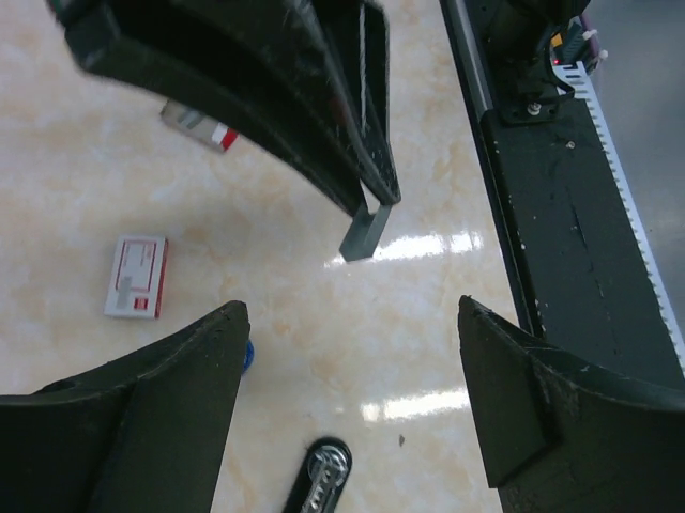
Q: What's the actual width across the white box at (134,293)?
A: About 4.1 cm across.
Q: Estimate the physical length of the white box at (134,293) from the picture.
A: My estimate is 6.7 cm.
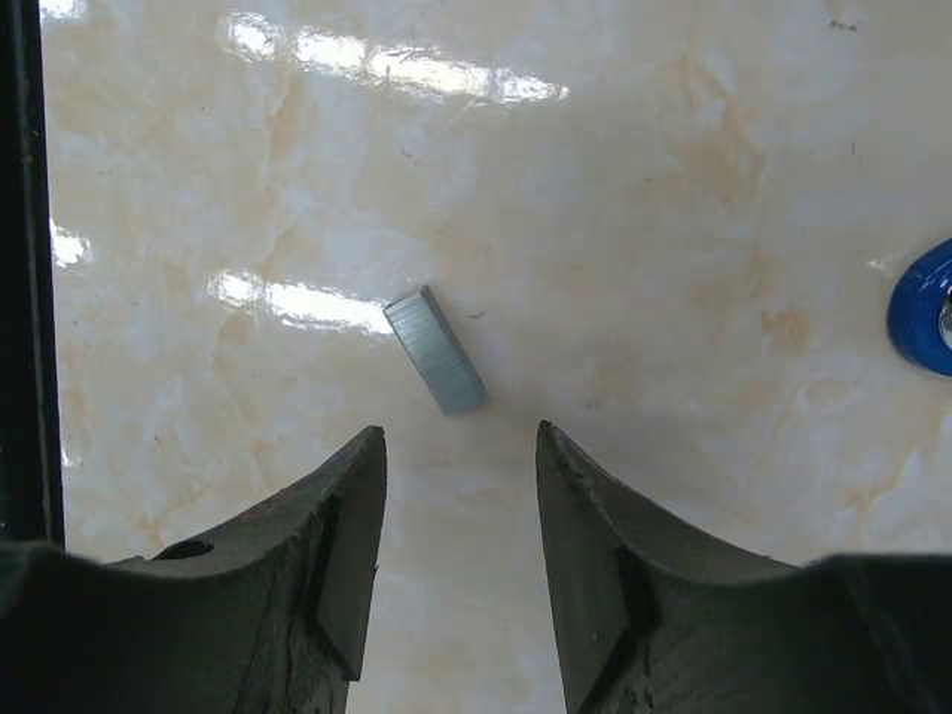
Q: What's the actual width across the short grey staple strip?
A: About 1.4 cm across.
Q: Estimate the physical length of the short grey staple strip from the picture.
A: My estimate is 3.7 cm.
